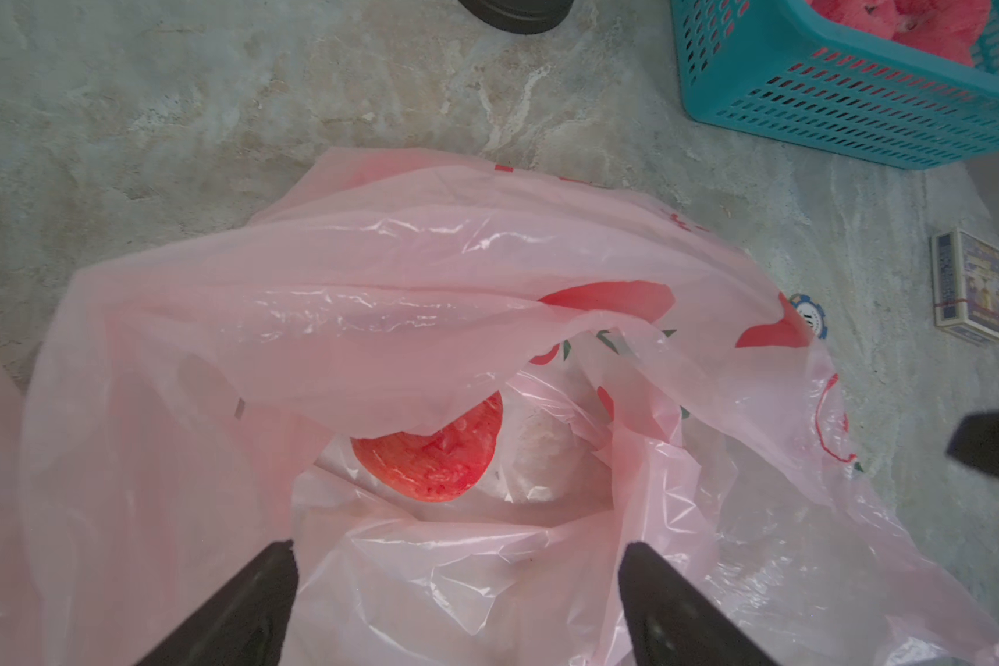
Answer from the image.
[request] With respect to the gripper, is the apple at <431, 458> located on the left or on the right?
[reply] left
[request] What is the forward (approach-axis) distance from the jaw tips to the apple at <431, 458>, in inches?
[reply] 2.4 inches
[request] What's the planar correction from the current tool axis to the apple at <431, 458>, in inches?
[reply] 0.5 inches left / 1.2 inches down
